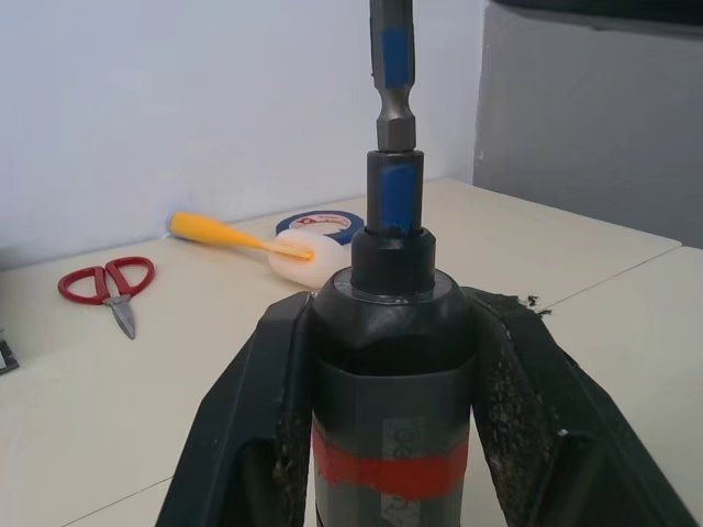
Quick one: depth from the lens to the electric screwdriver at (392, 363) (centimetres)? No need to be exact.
8 cm
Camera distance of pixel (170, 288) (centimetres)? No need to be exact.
43 cm
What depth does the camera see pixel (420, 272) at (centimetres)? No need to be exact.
8 cm
